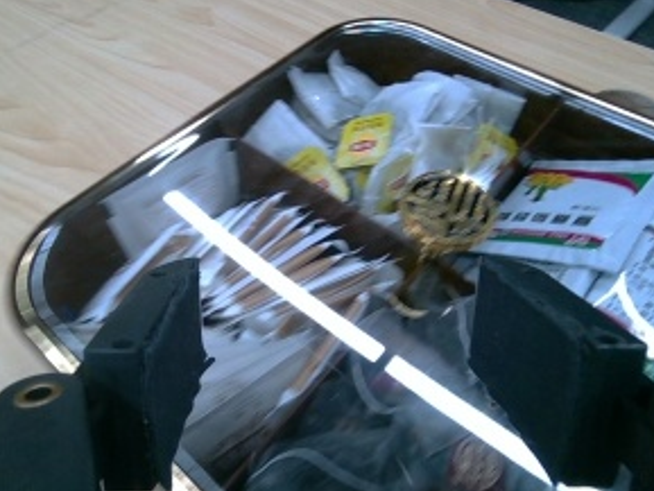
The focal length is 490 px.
How much farther the spot at pixel [30, 195] is than the spot at pixel [155, 243] from the camera: 4.4 cm.
How much farther the spot at pixel [453, 102] is than the spot at pixel [442, 277] from the camera: 6.8 cm.
How much farther the spot at pixel [295, 112] is than the spot at pixel [290, 245] from the camera: 5.1 cm.
The distance from the camera to the spot at pixel [360, 107] is 27.6 cm.
Measured point to point, the spot at pixel [30, 195] and the spot at pixel [442, 277] are 24.3 cm apart.
